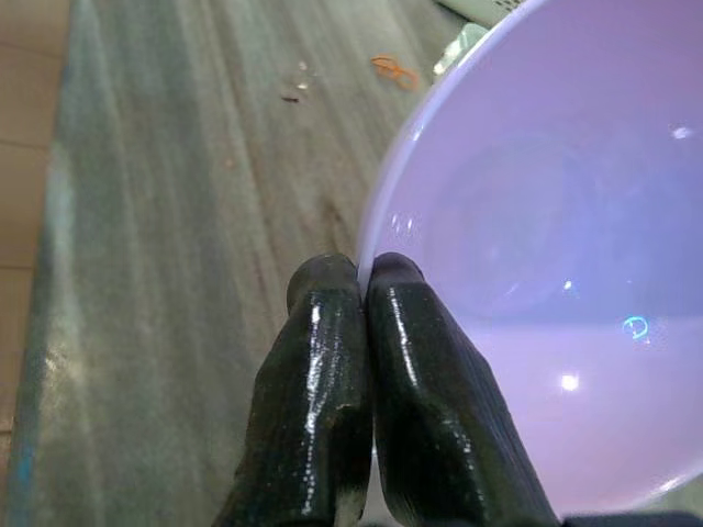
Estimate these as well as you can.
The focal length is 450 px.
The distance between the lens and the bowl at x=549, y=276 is 15.0 cm.
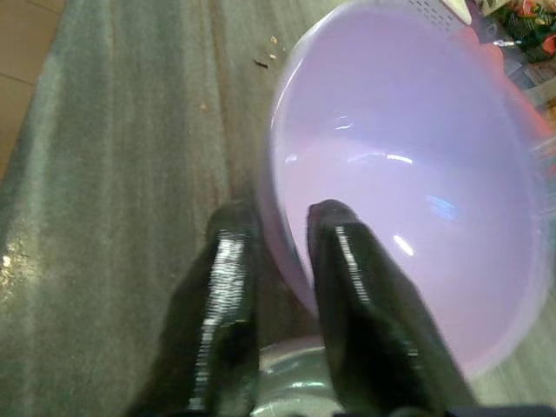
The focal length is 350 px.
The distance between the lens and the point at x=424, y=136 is 18.2 cm.
